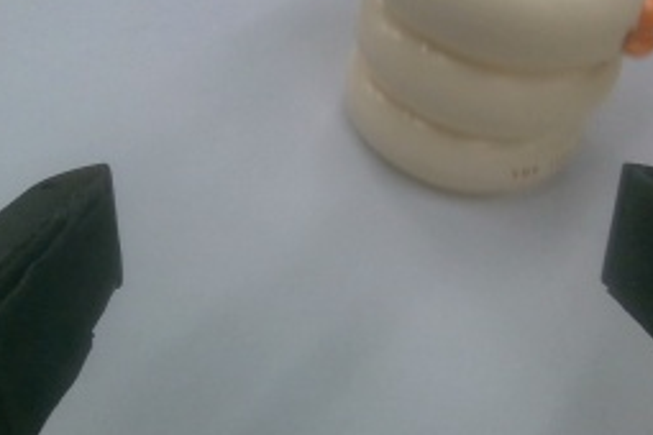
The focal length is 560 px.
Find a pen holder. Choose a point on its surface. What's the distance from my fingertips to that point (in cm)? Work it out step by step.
Where the fingertips would meet: at (352, 190), depth ≈ 11.4 cm
Pen holder: at (498, 34), depth ≈ 16.7 cm
Forward = object depth − fingertip depth = 16.7 − 11.4 = 5.3 cm
Right of the fingertips ≈ 4.9 cm
Down from the fingertips ≈ -4.3 cm
Total distance = √(forward² + right² + down²) = √(5.3² + 4.9² + (-4.3)²) = 8.4 cm
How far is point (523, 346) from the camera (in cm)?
18.8
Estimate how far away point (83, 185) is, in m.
0.084
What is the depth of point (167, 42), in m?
0.281
